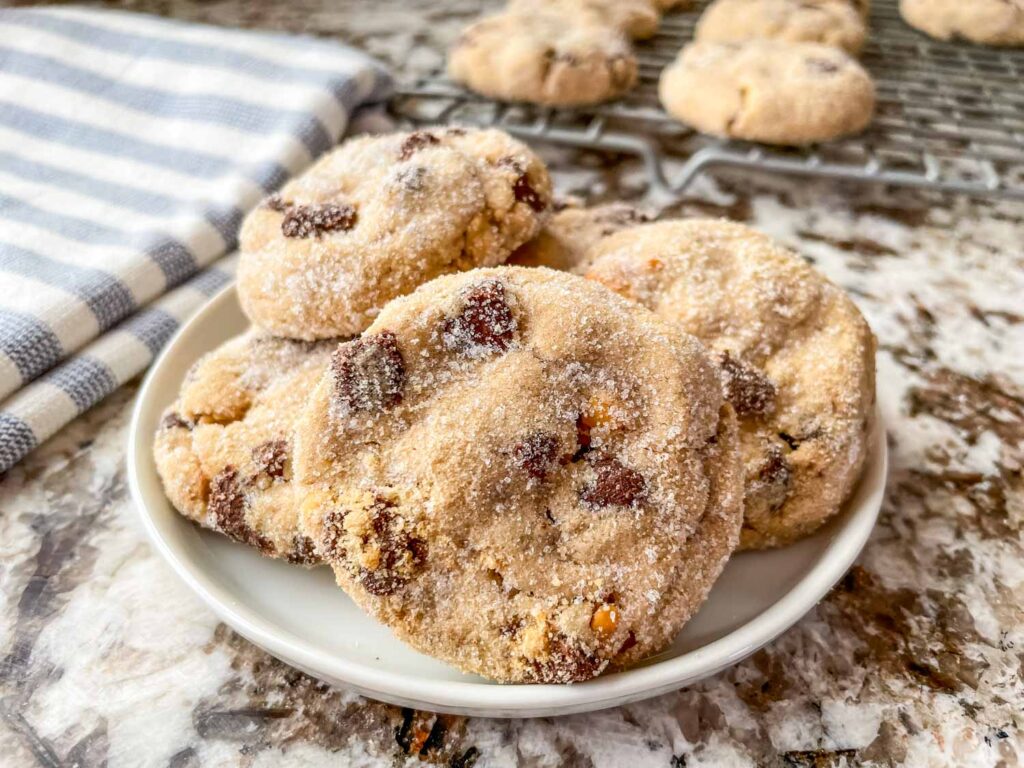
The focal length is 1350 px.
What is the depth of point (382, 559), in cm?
23.3
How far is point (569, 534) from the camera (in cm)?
23.6
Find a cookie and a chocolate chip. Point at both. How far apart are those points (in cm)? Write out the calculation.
Cookie: at (523, 473), depth ≈ 23.6 cm
Chocolate chip: at (369, 373), depth ≈ 24.1 cm
Gap in the image plane ≈ 3.3 cm
Depth gap = 24.1 - 23.6 = 0.5 cm
Distance = √(gap in the image plane² + depth gap²) = √(3.3² + 0.5²) = 3.3 cm
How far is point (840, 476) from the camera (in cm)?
26.6
